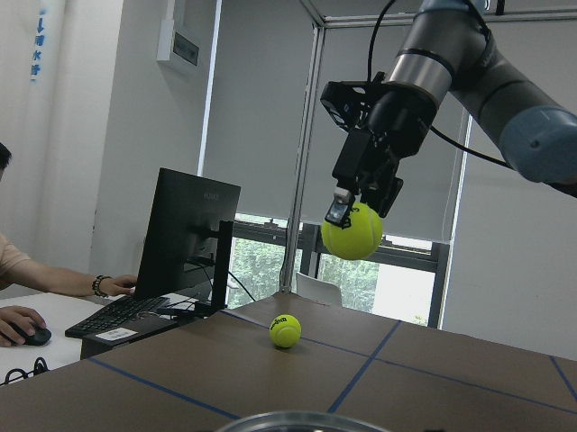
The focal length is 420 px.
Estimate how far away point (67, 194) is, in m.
2.10
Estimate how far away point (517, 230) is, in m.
2.15
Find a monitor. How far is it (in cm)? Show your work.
Pixel: (189, 234)
Edges: (181, 291), (198, 176)
Size in pixels = √((198 - 181)² + (291 - 176)²) = 116 px
Physical size ≈ 31.6 cm
Depth = focal length × physical size / size in pixels = 420 × 31.6 / 116 = 114.4 cm
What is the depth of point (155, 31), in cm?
231.0
